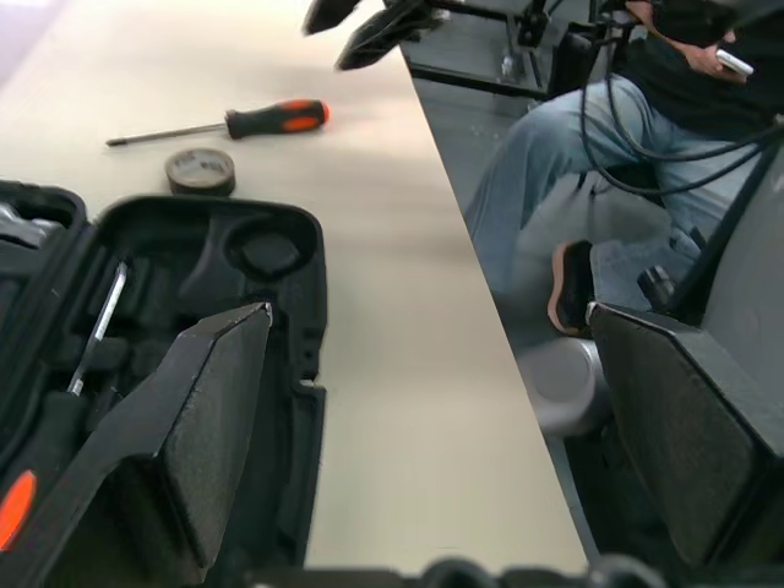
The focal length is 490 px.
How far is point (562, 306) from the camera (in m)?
1.061
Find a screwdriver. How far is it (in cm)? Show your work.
Location: (295, 115)
Opposite edges: (107, 143), (329, 111)
Apparent size = √((329 - 107)² + (143 - 111)²) = 224 px
True size ≈ 18.1 cm
Distance from the camera = focal length · true size / apparent size = 490 · 18.1 / 224 = 39.6 cm
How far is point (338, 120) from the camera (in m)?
0.451
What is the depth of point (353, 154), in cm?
42.1
